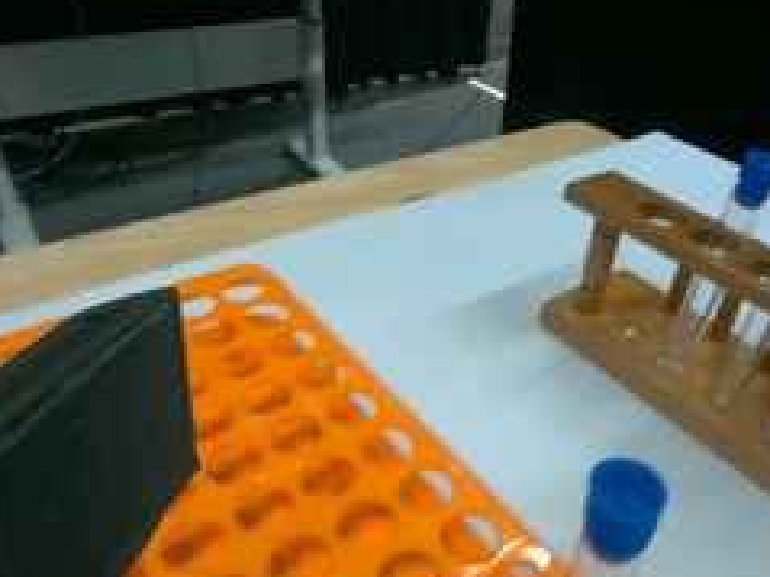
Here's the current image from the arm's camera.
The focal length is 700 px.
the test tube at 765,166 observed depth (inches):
11
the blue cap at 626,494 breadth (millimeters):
15
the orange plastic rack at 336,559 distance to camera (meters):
0.20
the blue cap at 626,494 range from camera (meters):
0.14
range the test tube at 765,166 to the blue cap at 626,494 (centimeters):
18
